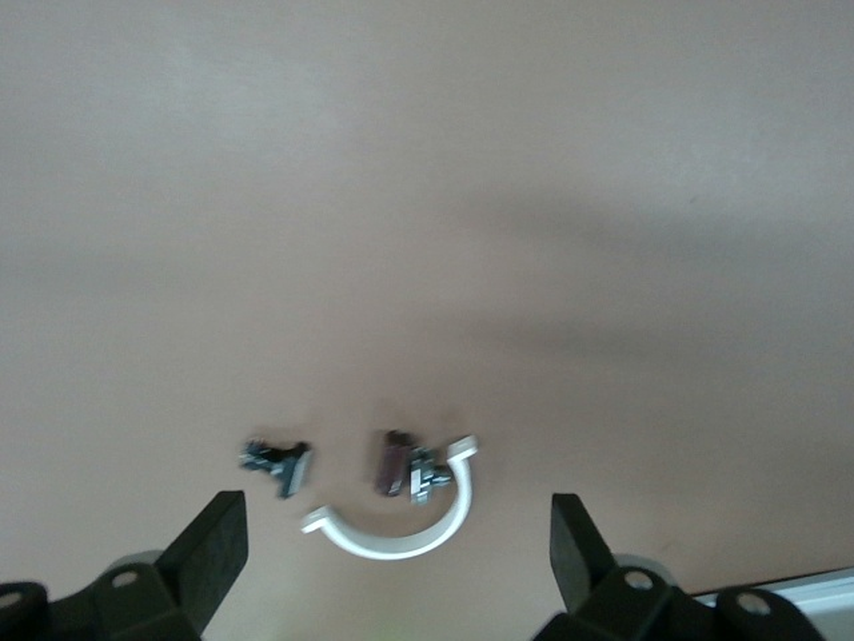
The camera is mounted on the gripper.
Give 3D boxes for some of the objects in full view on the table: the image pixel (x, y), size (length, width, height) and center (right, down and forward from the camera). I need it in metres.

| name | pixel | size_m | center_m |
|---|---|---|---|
| white curved plastic part | [348, 538] | [0.203, 0.098, 0.023] | [-0.022, 0.202, 0.542] |

